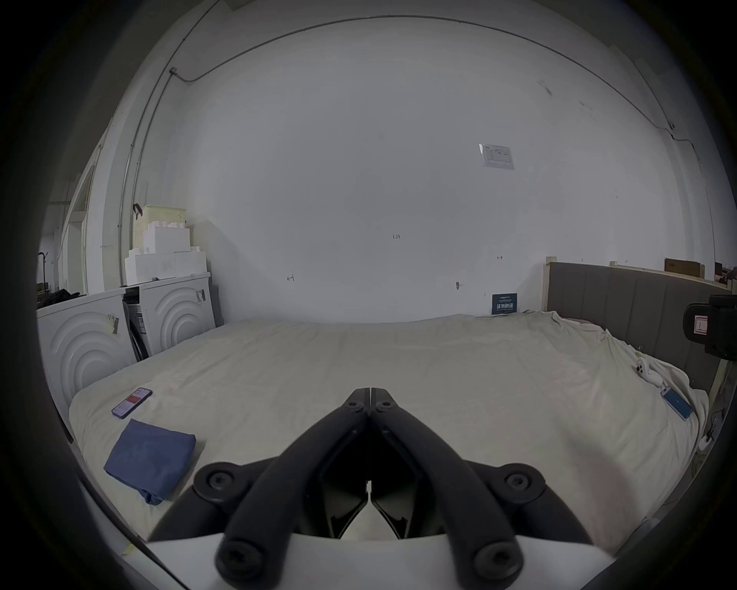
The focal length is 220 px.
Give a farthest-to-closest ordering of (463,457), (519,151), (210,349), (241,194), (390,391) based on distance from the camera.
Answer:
(241,194)
(519,151)
(210,349)
(390,391)
(463,457)

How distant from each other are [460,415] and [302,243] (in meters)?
1.149

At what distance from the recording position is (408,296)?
1.194 meters

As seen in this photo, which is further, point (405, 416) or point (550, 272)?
point (550, 272)

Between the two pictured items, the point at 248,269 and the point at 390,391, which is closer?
the point at 390,391

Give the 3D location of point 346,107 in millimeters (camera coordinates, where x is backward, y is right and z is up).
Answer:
(-1030, -145, 1189)

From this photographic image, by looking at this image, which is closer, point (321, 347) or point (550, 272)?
point (321, 347)

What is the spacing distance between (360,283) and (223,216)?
1.082 m

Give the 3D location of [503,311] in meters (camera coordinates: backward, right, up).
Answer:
(-1.143, 0.805, -0.096)

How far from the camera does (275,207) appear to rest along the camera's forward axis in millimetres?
1193

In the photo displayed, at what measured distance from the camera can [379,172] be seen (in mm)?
1098

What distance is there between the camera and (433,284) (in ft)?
3.835

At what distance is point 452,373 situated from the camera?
569mm

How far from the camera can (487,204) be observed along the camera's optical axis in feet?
3.474

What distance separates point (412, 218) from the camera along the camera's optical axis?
112.4cm

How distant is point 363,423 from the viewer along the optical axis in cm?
8.0

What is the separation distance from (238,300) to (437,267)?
1.294 meters

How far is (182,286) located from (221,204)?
2.158 ft

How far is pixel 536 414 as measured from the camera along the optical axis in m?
0.337

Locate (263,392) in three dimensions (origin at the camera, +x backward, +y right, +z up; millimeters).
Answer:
(-503, -285, -260)

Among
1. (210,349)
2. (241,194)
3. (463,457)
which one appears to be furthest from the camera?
(241,194)

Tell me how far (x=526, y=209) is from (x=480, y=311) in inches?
27.56

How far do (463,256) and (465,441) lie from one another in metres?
1.001
